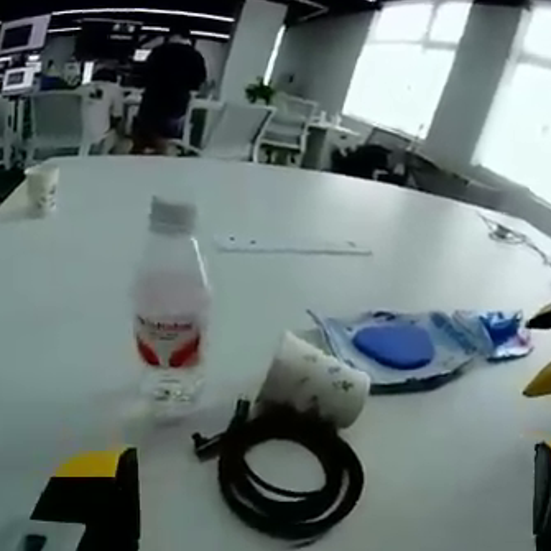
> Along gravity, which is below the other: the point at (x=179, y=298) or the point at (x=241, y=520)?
the point at (x=241, y=520)
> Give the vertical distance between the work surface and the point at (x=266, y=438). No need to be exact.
0 inches
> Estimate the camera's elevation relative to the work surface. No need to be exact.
10 inches
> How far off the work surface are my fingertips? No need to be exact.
6 inches
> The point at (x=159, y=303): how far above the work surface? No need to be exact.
5 inches
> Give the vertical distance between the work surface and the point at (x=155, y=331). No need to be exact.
4 inches
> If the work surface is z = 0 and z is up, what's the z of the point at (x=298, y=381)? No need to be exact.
2 inches
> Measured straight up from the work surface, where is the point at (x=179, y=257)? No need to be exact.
6 inches
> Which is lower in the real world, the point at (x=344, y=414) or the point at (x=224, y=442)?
the point at (x=224, y=442)
